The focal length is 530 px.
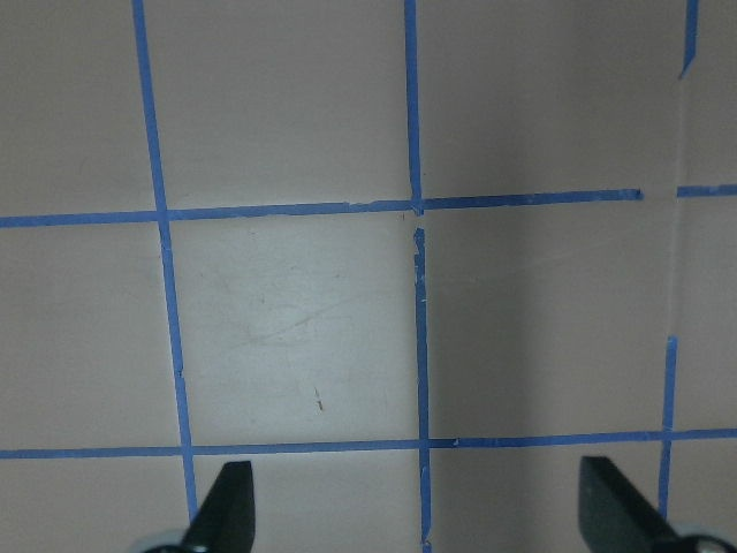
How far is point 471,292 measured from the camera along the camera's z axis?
0.51m

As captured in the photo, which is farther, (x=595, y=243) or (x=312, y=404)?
(x=312, y=404)

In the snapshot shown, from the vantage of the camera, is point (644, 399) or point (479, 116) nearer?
point (479, 116)

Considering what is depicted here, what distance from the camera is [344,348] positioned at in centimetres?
52.0

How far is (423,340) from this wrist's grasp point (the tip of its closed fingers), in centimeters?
35.9

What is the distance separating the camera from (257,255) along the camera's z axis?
1.659ft

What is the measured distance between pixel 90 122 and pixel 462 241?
0.36 metres

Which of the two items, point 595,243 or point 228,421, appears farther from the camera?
point 228,421

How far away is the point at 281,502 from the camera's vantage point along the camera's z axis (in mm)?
552

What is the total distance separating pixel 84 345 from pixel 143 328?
6.3 centimetres

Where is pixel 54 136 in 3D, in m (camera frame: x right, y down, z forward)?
(-0.294, -0.128, 0.490)

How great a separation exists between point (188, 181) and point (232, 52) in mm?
122

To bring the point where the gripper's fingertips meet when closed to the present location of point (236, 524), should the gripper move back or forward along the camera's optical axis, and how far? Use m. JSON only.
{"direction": "back", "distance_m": 0.032}

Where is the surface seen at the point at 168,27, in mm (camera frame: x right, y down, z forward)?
(-181, -220, 470)

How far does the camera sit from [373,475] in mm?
544

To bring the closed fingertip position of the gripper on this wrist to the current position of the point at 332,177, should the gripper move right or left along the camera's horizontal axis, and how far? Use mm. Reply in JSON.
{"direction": "left", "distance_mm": 50}

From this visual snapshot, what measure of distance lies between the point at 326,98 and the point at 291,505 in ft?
1.33

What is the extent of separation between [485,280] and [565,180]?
117 millimetres

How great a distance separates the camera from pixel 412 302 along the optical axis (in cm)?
51.1

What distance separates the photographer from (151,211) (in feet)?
1.64

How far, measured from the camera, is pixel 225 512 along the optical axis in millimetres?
119

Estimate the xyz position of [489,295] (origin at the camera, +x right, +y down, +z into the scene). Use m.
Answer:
(0.111, 0.019, 0.508)

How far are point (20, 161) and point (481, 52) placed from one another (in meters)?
0.43

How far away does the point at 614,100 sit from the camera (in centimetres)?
47.4

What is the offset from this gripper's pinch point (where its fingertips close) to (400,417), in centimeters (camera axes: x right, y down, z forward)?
(1.5, 8.3, 37.2)
